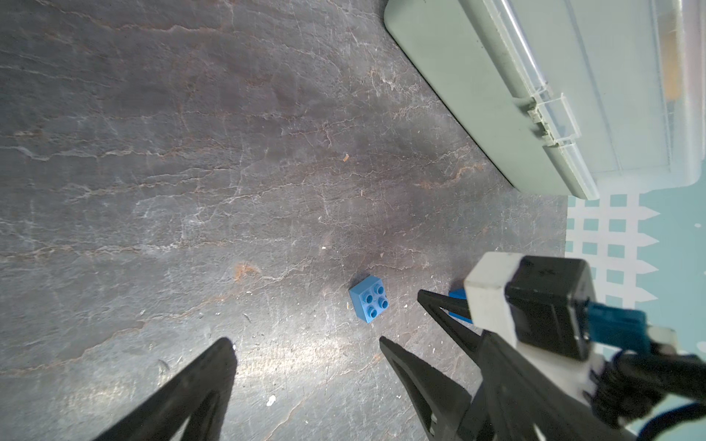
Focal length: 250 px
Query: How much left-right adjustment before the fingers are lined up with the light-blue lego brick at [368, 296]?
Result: right 14 mm
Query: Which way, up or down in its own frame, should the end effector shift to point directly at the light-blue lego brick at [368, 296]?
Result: down
